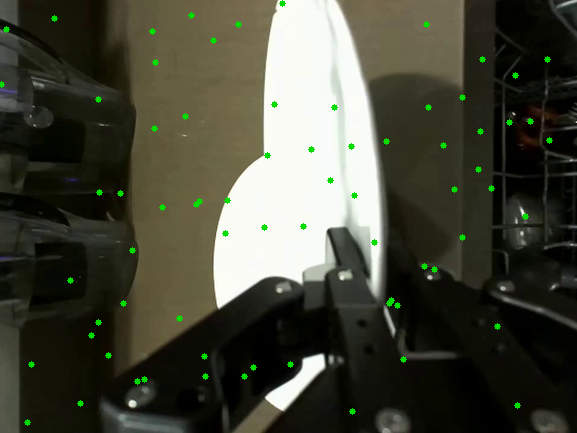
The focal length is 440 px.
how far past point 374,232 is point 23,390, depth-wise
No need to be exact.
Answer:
52cm
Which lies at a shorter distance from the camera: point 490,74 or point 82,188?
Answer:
point 490,74
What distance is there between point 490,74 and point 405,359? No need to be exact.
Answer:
23cm
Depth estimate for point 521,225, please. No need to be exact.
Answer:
49cm
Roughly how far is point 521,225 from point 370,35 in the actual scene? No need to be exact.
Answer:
31cm
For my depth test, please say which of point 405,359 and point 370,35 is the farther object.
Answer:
point 370,35
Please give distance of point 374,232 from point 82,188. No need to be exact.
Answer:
58cm
